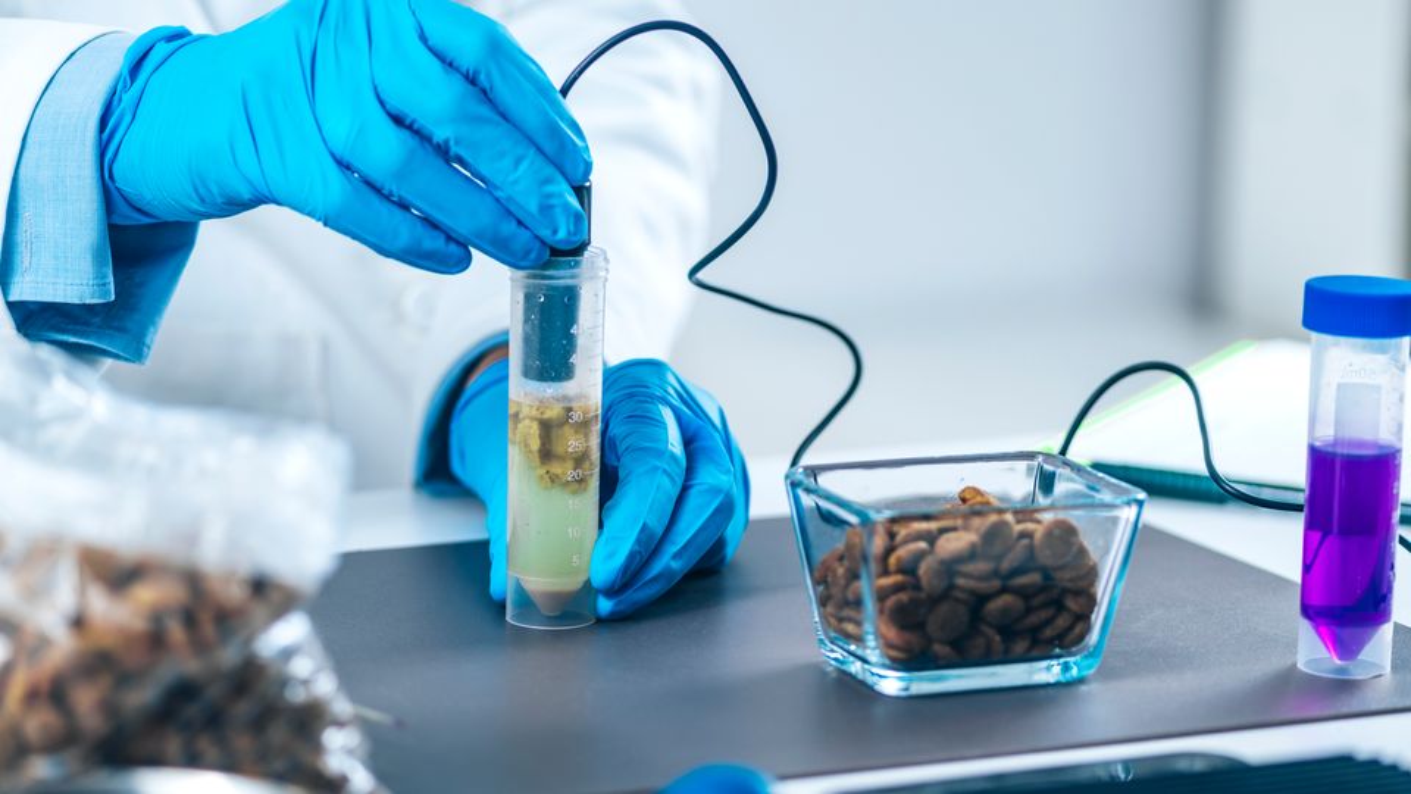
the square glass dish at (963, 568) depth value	65.6 centimetres
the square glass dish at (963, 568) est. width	8.9 centimetres
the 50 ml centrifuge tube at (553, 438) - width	2.7 centimetres
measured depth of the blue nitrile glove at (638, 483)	75.7 centimetres
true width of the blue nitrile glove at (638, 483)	10.0 centimetres
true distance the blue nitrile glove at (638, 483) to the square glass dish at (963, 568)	13.7 centimetres
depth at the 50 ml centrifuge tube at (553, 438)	73.0 centimetres
